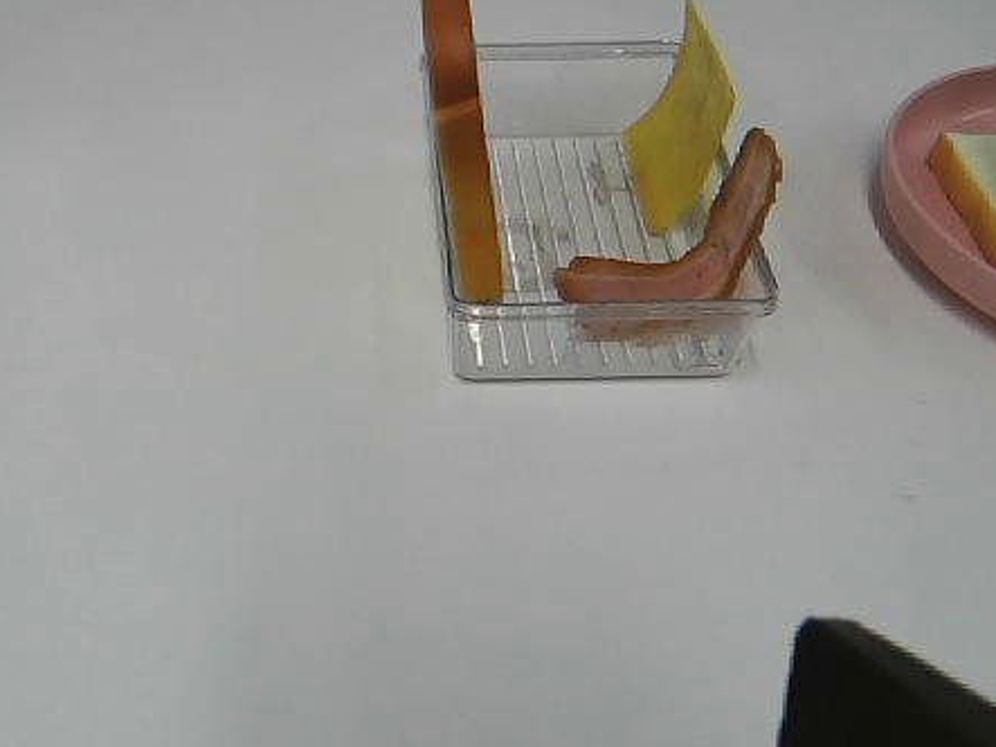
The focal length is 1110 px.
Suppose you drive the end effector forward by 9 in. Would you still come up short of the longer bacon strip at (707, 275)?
Yep.
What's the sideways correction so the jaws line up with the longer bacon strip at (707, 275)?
Right 15.7 cm.
